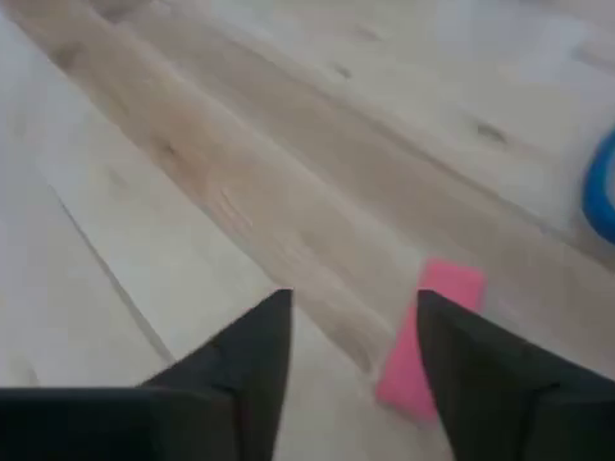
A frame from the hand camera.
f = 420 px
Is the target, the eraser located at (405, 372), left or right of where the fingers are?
Confirmed: right.

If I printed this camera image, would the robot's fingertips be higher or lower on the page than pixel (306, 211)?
The robot's fingertips are lower in the camera image.

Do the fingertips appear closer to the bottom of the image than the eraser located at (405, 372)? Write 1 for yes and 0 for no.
0.

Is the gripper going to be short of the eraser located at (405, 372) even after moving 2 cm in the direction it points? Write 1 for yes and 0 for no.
0

